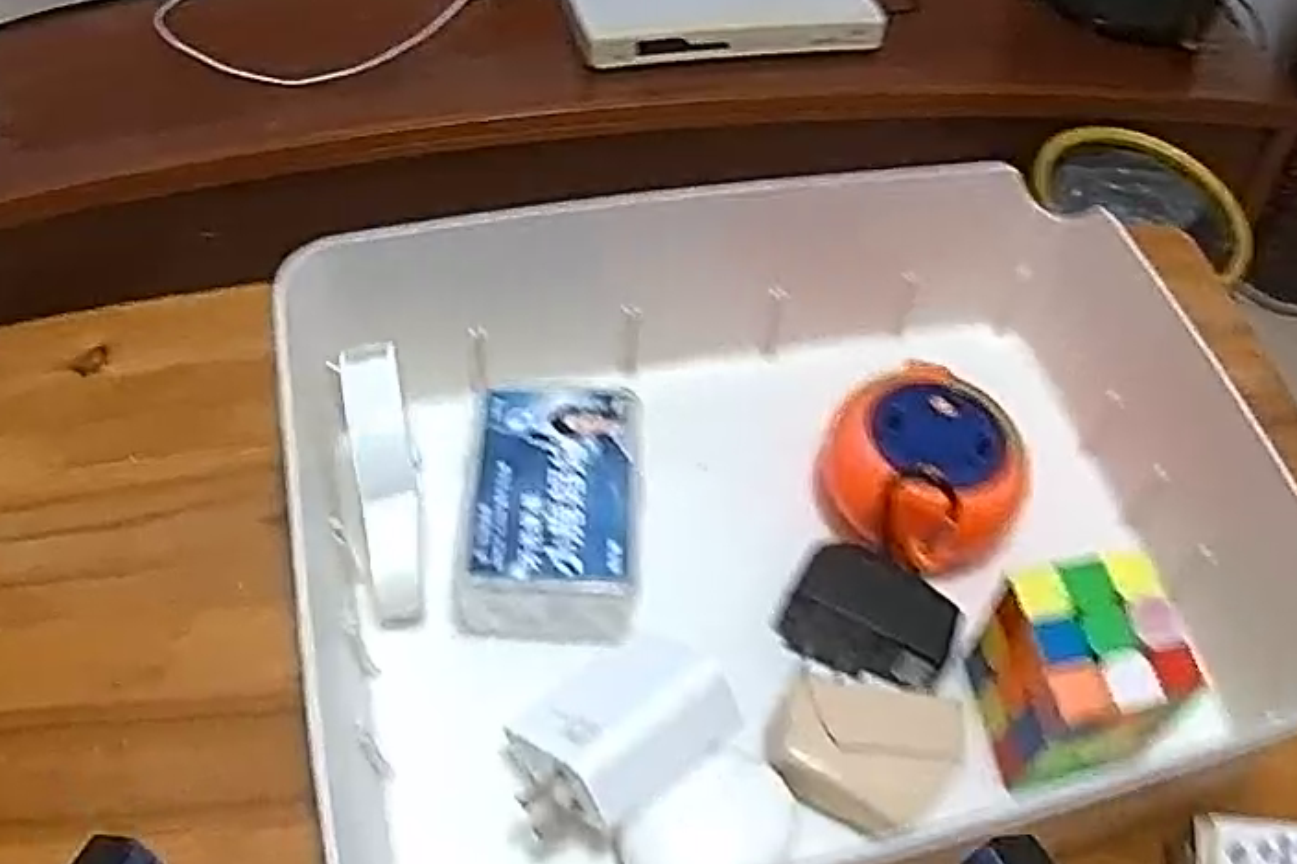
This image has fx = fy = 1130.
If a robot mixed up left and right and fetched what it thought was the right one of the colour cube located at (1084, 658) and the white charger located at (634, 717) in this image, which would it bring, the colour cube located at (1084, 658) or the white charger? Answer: the white charger
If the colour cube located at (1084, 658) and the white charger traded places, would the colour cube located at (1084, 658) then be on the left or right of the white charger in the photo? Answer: left
